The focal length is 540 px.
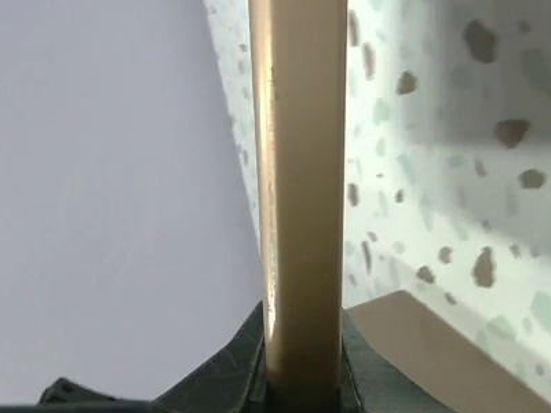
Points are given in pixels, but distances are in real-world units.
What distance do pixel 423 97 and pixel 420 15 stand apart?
0.120 ft

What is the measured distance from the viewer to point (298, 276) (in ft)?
0.270

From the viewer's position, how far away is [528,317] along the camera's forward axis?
0.223 metres

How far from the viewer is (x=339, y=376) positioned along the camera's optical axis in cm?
9.1

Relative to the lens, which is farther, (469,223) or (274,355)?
(469,223)

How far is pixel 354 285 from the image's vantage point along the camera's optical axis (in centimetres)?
41.7

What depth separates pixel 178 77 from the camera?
2.316 ft

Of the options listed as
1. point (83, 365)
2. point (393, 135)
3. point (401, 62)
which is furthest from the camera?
point (83, 365)

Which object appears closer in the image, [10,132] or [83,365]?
[10,132]

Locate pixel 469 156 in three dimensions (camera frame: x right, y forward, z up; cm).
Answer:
(8.6, 23.7, 2.2)

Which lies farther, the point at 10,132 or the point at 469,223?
the point at 10,132

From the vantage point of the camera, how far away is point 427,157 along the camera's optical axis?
0.269 metres

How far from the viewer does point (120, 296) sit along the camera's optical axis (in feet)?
2.424

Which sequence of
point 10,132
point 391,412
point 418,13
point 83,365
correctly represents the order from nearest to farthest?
point 391,412
point 418,13
point 10,132
point 83,365

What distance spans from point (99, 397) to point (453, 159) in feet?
1.011

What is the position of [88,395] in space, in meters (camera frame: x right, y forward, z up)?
(-0.135, 0.389, -0.137)

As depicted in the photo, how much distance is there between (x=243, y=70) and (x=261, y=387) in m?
0.498

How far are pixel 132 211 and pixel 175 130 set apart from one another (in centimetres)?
12.0

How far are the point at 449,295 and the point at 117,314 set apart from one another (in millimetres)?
563

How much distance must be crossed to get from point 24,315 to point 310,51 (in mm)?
730

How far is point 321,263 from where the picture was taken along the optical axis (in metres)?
0.082

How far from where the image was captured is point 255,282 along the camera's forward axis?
79.6 centimetres

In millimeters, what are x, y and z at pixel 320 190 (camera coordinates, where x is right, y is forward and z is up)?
(7, 79, 2)
